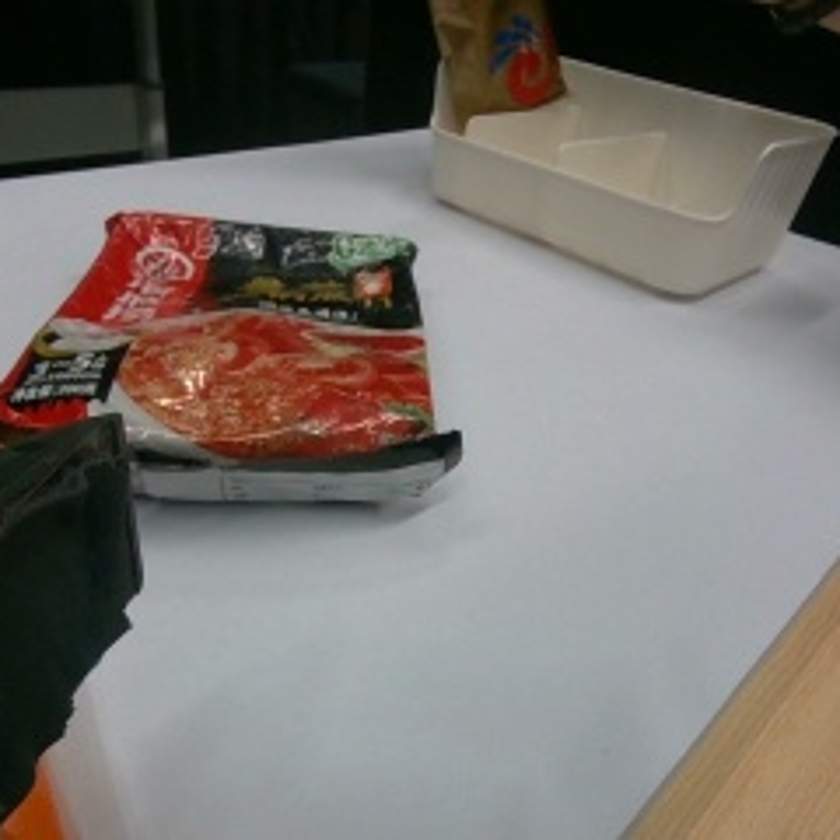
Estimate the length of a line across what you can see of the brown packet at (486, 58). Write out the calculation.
True size ~ 7.6 cm
Edge pixels: (447, 66), (553, 47)
Size in the image = sqrt((553 - 447)**2 + (66 - 47)**2) = 108 px
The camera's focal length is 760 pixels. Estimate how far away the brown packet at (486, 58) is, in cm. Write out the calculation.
Depth = focal length * true size / size in the image = 760 * 7.6 / 108 = 53.5 cm
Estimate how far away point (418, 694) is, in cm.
19.9
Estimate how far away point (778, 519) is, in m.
0.280
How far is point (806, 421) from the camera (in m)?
0.344
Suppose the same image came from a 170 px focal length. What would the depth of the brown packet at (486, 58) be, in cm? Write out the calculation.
Depth = focal length * true size / size in the image = 170 * 7.6 / 108 = 12.0 cm
